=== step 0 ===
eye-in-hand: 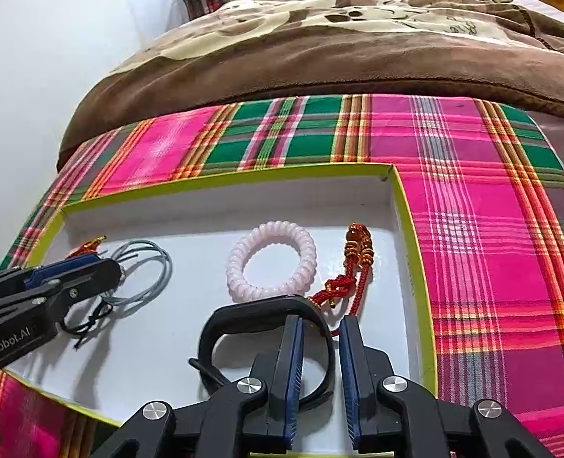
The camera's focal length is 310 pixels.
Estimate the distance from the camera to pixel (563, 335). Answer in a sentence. Pixel (563, 335) appears at a camera distance of 10.7 centimetres.
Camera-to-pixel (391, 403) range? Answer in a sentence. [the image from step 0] Pixel (391, 403) has a depth from the camera of 6.7 centimetres.
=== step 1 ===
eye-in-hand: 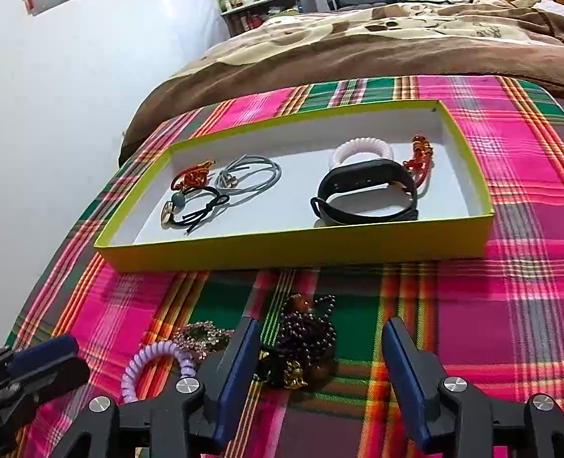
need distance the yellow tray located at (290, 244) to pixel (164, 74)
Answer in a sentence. The real-world distance between the yellow tray located at (290, 244) and pixel (164, 74) is approximately 207.1 centimetres.
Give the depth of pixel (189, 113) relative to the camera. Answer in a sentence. The range from the camera to pixel (189, 113) is 49.4 centimetres.
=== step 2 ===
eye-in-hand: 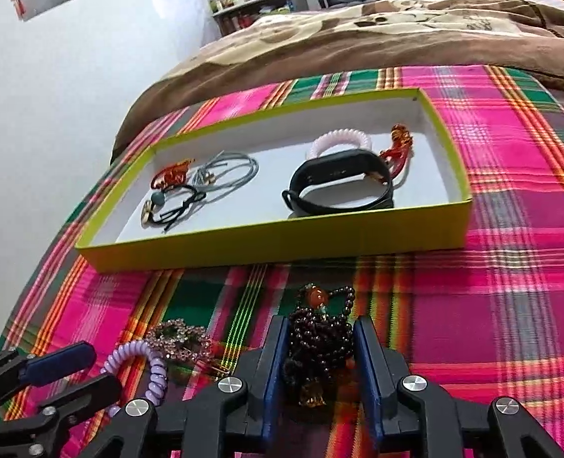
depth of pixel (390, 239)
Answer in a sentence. Pixel (390, 239) appears at a camera distance of 14.8 centimetres.
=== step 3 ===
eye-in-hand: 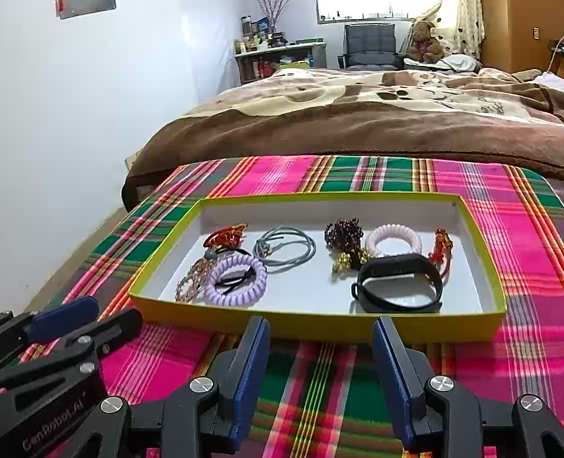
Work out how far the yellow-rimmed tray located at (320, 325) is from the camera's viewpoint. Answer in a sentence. The distance from the camera to the yellow-rimmed tray located at (320, 325) comes out to 18.6 centimetres.
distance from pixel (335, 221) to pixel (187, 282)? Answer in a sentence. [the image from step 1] Going straight from pixel (335, 221) to pixel (187, 282) covers 11.0 centimetres.
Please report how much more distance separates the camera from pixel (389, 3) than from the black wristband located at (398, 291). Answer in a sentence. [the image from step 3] Compared with the black wristband located at (398, 291), pixel (389, 3) is farther from the lens by 198.2 centimetres.
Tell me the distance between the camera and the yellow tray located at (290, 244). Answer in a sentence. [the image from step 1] From where the picture was taken, the yellow tray located at (290, 244) is about 16.9 centimetres away.
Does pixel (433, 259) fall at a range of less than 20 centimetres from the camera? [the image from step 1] Yep
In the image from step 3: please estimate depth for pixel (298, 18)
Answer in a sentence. Relative to the camera, pixel (298, 18) sits at a depth of 250.1 centimetres.
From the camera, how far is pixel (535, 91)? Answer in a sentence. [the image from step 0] Pixel (535, 91) appears at a camera distance of 42.7 centimetres.
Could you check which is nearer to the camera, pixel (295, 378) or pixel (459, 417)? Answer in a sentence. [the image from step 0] Between pixel (459, 417) and pixel (295, 378), the nearer to the camera turns out to be pixel (459, 417).
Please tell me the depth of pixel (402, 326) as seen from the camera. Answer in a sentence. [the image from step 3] Relative to the camera, pixel (402, 326) sits at a depth of 17.3 centimetres.
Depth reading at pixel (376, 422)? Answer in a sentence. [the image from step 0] Pixel (376, 422) lies at roughly 6.4 centimetres from the camera.
